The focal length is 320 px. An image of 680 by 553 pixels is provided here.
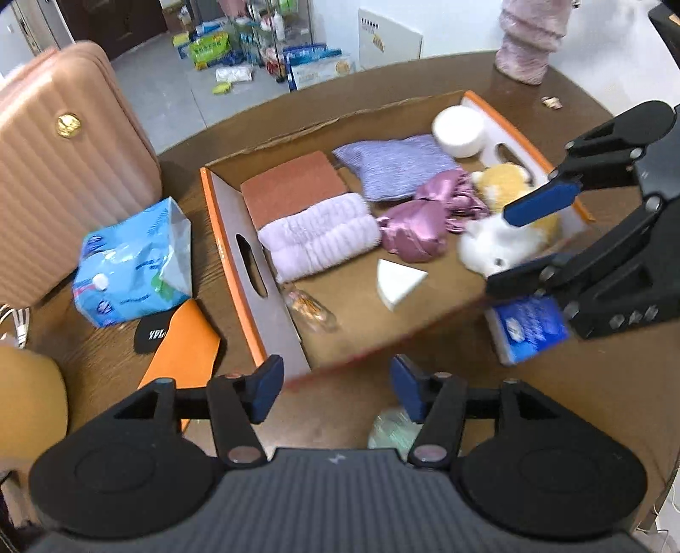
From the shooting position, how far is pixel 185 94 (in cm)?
177.5

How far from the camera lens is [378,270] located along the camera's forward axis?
27.8 cm

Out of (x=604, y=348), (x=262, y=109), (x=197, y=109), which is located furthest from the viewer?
(x=197, y=109)

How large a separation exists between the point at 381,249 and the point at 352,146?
119 mm

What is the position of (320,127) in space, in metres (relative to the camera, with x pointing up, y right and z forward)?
(0.163, -0.020, 0.301)

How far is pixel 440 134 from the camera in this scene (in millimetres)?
326

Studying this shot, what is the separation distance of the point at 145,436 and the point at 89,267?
0.926ft

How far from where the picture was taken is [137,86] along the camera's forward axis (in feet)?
6.507

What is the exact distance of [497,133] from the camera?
31.4 cm

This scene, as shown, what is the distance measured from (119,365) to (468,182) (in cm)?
41.7

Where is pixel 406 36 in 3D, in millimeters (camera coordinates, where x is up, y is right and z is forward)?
(947, 258, 920)

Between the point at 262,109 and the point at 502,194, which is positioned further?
the point at 262,109

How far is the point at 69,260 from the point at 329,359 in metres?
0.345

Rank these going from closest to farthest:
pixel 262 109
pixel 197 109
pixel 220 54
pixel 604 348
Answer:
pixel 604 348 < pixel 262 109 < pixel 197 109 < pixel 220 54

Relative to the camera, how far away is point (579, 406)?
234 mm

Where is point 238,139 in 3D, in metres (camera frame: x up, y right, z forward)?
(0.204, -0.142, 0.398)

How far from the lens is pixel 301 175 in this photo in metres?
0.314

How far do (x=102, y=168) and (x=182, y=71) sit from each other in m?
2.604

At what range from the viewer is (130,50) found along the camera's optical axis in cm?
254.6

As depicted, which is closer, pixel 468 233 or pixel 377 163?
pixel 468 233

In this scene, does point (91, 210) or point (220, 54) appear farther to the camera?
point (220, 54)

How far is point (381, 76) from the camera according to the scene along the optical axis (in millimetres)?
456

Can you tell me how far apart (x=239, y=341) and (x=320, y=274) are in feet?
0.323
